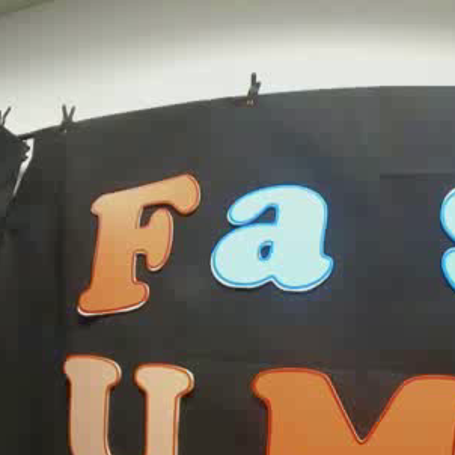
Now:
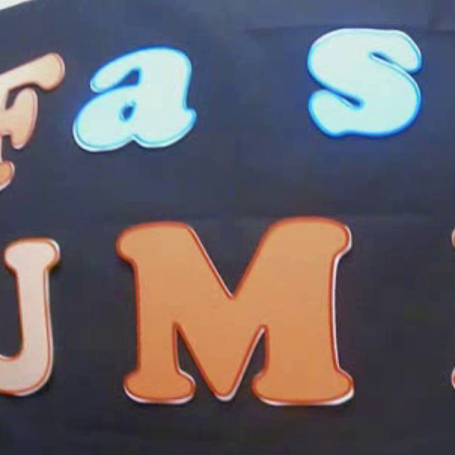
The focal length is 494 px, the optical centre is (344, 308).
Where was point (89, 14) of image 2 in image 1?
[223, 136]
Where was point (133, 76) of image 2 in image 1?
[270, 212]
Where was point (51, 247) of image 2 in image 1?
[186, 376]
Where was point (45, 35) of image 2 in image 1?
[179, 152]
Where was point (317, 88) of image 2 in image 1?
[450, 244]
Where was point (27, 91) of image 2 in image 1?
[163, 211]
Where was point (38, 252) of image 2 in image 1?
[171, 378]
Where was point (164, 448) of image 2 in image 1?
out of view
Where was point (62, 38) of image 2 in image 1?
[196, 158]
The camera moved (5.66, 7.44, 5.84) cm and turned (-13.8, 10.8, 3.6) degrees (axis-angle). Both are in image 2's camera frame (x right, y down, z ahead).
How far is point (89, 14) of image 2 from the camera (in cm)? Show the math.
In image 1: (223, 136)
Lens distortion: too large to triangulate
Depth by eye ≈ 70.4 cm
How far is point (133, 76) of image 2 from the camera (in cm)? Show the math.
In image 1: (270, 212)
Lens distortion: too large to triangulate
Depth by eye ≈ 71.5 cm
